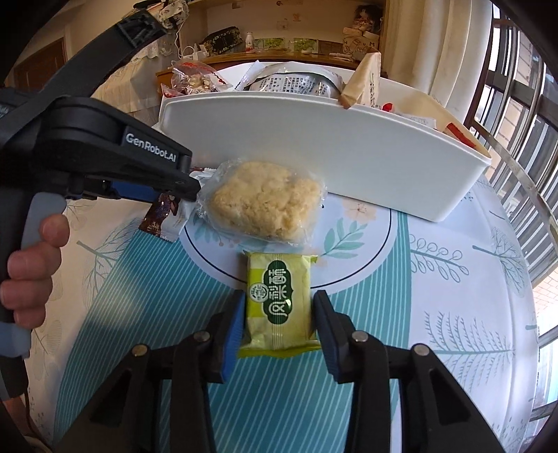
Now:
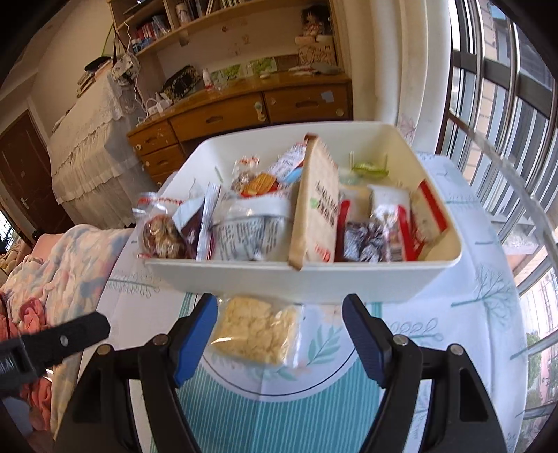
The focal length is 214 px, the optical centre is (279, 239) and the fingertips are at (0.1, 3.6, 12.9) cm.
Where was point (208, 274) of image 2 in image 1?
[236, 114]
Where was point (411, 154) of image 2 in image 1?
[442, 109]
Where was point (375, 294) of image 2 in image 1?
[406, 194]
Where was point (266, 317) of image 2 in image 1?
[285, 182]
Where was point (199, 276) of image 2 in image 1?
[223, 121]
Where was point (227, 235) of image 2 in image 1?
[271, 84]
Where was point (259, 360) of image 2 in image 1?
[267, 221]
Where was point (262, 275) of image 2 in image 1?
[302, 116]
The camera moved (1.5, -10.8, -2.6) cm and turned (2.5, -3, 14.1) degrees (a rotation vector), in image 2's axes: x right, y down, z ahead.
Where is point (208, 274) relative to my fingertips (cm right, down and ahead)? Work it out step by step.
In image 1: (236, 114)
Lens distortion: too large to triangulate
Depth by eye: about 16.9 cm
Right of the camera: about -6.0 cm
Down from the camera: about 2.9 cm
From the fingertips = (right, down, depth) - fingertips = (-6.0, 2.9, 16.9) - (0.1, 3.6, 12.9) = (-6.1, -0.7, 4.0) cm
Is that point where the fingertips would close? no
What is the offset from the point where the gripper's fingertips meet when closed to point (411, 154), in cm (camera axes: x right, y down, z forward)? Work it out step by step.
In image 1: (442, 109)
Lens distortion: too large to triangulate
Depth by eye: about 20.5 cm
Right of the camera: about 15.8 cm
Down from the camera: about -10.2 cm
From the fingertips = (right, down, depth) - fingertips = (15.8, -10.2, 20.5) - (0.1, 3.6, 12.9) = (15.7, -13.8, 7.6) cm
Is that point where the fingertips would close? no
